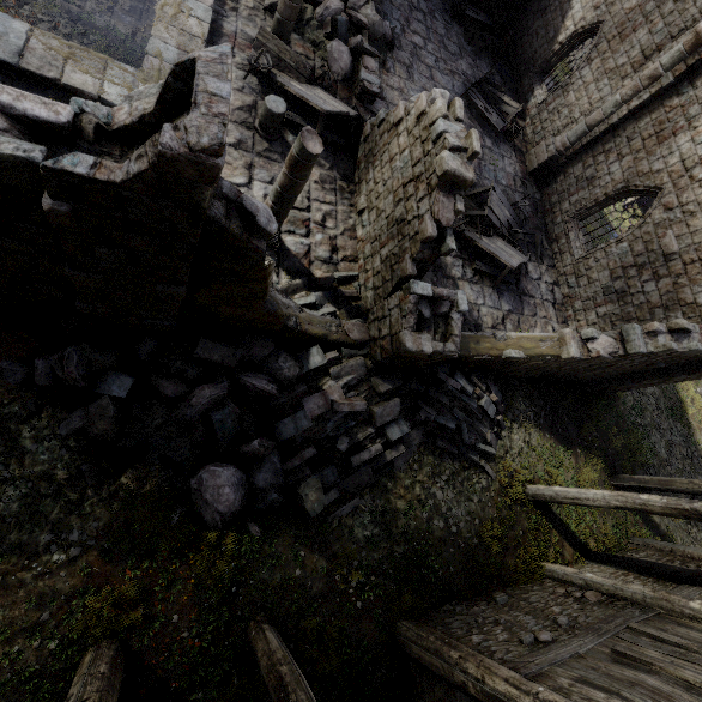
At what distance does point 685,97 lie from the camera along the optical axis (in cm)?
1227

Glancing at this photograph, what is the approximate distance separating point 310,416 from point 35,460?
4612 millimetres

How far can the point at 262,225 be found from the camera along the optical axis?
4801 millimetres

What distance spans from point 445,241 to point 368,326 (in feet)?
8.59

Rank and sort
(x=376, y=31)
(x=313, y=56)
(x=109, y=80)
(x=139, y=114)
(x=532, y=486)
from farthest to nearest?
(x=376, y=31) > (x=313, y=56) > (x=532, y=486) > (x=109, y=80) > (x=139, y=114)

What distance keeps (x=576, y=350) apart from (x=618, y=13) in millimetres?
14427

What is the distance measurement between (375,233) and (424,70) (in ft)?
33.5

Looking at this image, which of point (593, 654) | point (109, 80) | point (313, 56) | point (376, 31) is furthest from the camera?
point (376, 31)

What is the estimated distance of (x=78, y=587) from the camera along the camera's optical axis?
6009 millimetres

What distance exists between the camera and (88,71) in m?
8.43

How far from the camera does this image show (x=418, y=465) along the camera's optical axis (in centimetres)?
985

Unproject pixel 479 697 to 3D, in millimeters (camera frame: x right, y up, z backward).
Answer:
(2019, -5412, -6163)

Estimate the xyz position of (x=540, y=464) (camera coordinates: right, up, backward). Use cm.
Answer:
(602, -356, -1217)

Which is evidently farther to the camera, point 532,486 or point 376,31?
point 376,31

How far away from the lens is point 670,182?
1245 cm

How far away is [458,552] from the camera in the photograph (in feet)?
31.4

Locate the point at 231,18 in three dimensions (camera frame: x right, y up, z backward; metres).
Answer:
(-3.58, 10.00, -11.22)

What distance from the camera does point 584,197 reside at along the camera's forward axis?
15.1m

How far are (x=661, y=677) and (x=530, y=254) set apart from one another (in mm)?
13114

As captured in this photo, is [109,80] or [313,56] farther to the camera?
[313,56]

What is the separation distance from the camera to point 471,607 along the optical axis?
879 cm

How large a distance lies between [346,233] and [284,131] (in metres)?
3.52
